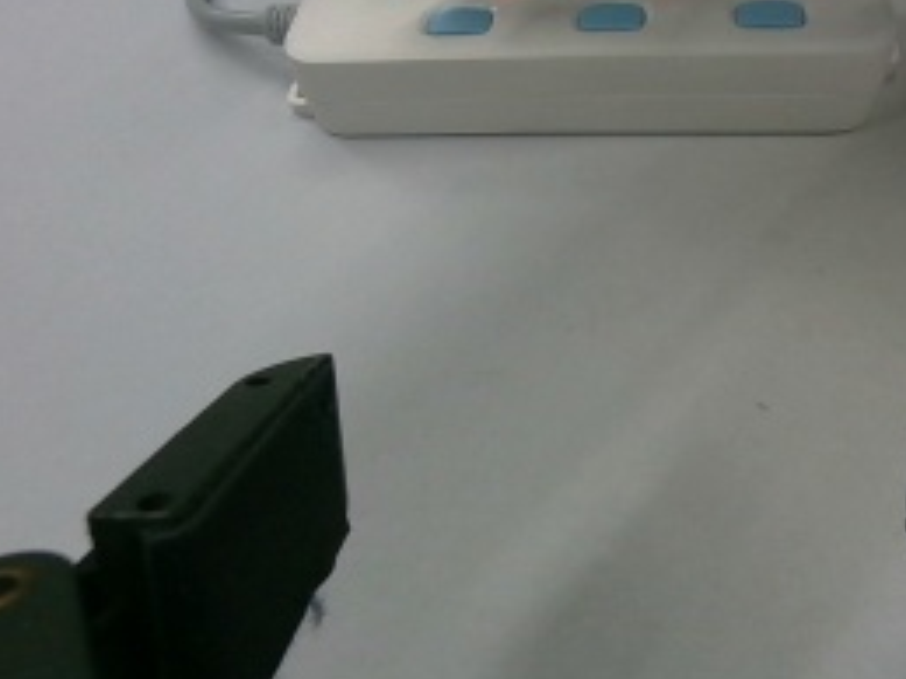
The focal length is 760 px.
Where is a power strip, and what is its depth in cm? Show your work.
Location: (617, 26)
Edges: (292, 29), (893, 29)
Size in pixels = 893 - 292 = 601 px
Physical size ≈ 16.4 cm
Depth = focal length × physical size / size in pixels = 760 × 16.4 / 601 = 20.7 cm
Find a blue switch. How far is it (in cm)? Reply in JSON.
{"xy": [453, 19], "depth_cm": 20.8}
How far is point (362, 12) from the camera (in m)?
0.216
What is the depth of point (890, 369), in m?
0.171
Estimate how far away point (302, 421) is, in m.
0.087
